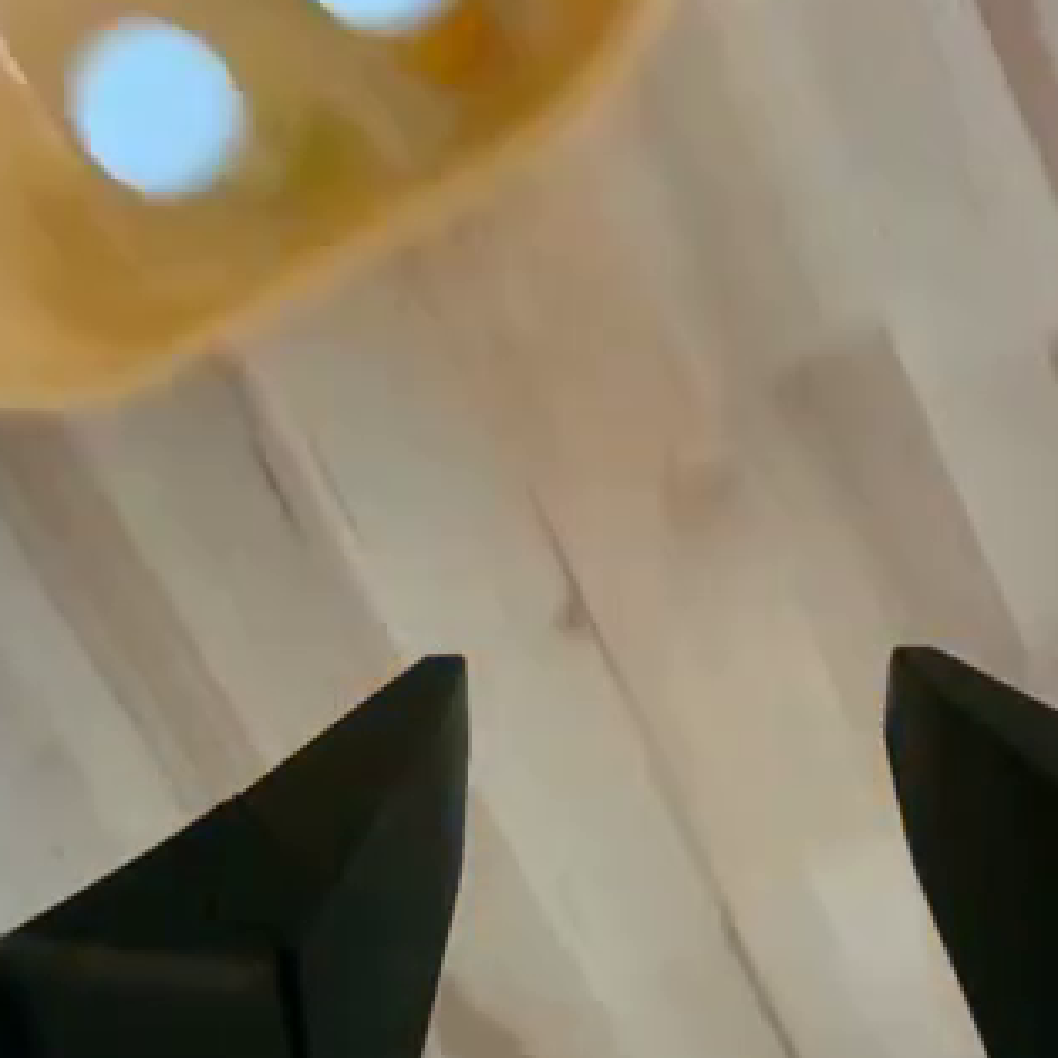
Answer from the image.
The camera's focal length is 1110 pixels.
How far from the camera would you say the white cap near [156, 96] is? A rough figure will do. about 180 millimeters
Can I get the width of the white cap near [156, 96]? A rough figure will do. about 30 millimeters
